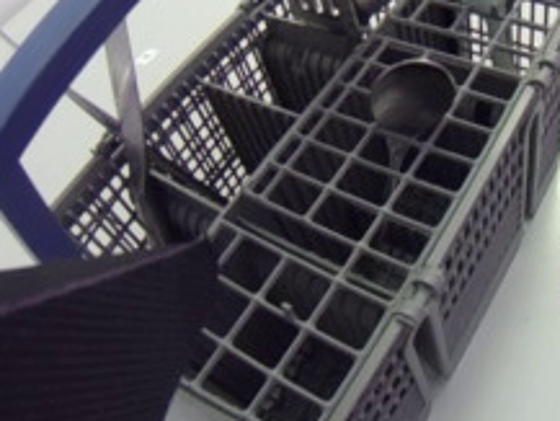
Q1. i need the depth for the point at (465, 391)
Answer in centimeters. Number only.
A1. 25.8

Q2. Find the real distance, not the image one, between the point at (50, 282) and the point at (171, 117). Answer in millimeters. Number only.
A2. 210

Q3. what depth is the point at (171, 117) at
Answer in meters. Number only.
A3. 0.271

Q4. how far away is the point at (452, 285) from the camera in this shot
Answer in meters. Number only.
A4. 0.210

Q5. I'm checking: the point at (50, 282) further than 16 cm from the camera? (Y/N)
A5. N

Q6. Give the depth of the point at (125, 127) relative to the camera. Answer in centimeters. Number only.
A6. 23.2

